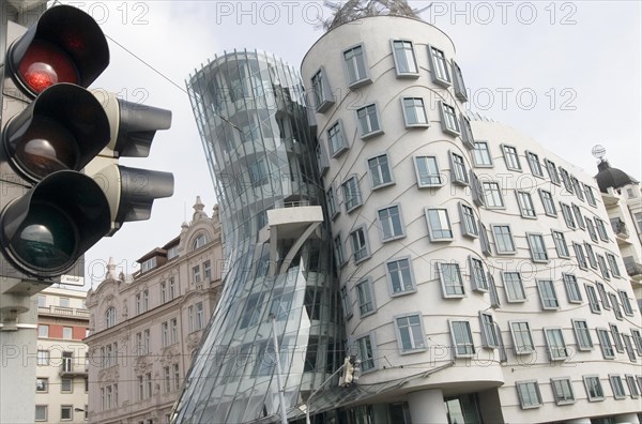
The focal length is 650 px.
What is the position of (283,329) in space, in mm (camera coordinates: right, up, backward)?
(-1841, -5679, -31344)

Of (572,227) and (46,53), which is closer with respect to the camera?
(46,53)

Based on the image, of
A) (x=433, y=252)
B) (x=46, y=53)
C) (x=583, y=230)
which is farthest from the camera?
(x=583, y=230)

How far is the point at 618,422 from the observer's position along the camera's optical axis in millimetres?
36625

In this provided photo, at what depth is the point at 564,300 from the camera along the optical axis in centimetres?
3544

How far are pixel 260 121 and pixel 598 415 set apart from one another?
2446 cm

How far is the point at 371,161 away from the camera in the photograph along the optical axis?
31000mm

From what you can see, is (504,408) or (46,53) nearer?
(46,53)

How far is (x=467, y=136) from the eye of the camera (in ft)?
109

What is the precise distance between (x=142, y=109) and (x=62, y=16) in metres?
0.67

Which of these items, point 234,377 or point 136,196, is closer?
point 136,196

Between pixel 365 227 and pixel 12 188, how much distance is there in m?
27.7

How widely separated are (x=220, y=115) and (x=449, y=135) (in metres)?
14.6

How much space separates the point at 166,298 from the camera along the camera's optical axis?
46.8 m

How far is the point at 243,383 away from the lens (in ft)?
96.1

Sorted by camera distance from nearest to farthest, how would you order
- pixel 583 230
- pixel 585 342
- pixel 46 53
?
pixel 46 53, pixel 585 342, pixel 583 230

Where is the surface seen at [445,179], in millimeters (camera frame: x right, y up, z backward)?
(5819, 1523, -30188)

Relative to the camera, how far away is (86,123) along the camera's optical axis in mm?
3250

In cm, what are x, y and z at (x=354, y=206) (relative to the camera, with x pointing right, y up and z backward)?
(163, 28, -3127)

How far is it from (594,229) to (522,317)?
13346 mm

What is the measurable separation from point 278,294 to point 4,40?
97.4ft

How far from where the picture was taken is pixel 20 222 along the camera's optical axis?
9.47 feet

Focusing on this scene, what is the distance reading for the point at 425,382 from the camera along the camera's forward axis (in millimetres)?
26578
